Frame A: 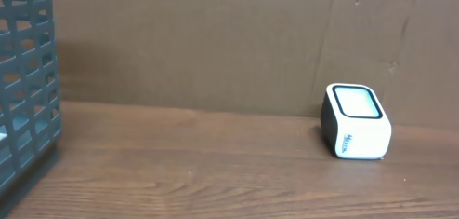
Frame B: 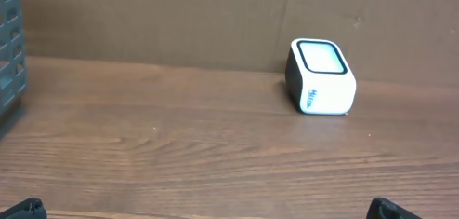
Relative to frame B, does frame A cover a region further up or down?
up
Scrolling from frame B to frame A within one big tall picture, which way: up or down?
up
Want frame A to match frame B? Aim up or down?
down
